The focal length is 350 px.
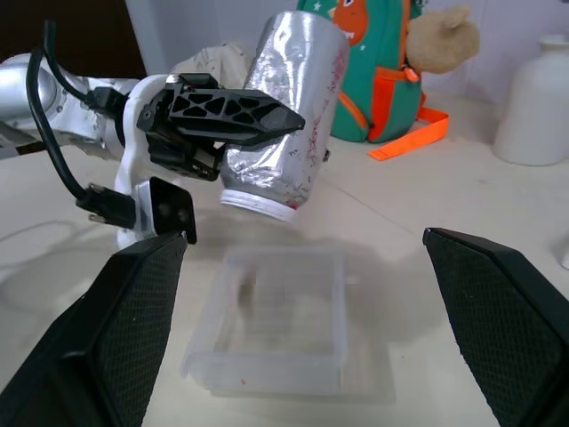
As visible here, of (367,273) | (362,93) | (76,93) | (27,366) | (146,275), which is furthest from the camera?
(362,93)

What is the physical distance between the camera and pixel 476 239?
84 millimetres

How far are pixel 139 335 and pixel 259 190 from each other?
13.0 centimetres

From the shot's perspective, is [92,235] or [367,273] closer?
[367,273]

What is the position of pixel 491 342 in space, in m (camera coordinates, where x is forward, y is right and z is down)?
(0.072, 0.043, 0.027)

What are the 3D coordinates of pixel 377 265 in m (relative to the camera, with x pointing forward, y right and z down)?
(0.331, 0.091, 0.049)

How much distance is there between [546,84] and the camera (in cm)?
42.3

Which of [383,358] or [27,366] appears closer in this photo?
[27,366]

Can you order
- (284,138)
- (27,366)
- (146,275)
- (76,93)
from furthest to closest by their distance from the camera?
(76,93)
(284,138)
(146,275)
(27,366)

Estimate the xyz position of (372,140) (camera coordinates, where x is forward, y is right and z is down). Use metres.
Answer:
(0.539, 0.140, -0.113)

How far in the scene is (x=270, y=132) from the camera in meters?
0.187

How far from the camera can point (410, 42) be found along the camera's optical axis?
458mm

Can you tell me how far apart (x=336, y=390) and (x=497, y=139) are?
16.91 inches

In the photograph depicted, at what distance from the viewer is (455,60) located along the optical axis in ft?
1.438

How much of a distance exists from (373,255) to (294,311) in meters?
0.101

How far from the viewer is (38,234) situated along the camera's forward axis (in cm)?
42.0

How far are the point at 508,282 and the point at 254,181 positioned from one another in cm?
14.0

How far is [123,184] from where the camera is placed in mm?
216

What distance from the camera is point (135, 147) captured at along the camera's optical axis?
0.722 ft

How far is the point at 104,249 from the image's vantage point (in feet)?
1.267

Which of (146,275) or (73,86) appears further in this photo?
(73,86)

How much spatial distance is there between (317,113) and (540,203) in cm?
33.9

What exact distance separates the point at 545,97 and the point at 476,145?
0.109m
